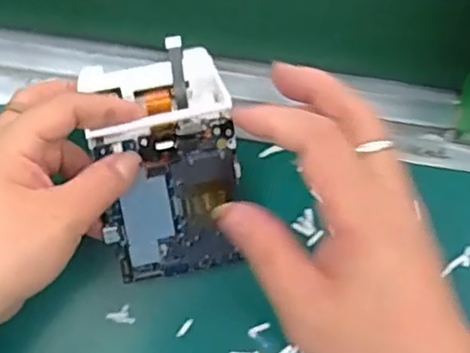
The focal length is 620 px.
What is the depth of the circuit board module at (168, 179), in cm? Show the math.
Edges: (164, 39), (205, 269)
True span ~ 12.4 cm
Span in pixels = sqrt((205 - 164)**2 + (269 - 39)**2) = 234 px
Distance = focal length * true span / span in pixels = 620 * 12.4 / 234 = 32.9 cm
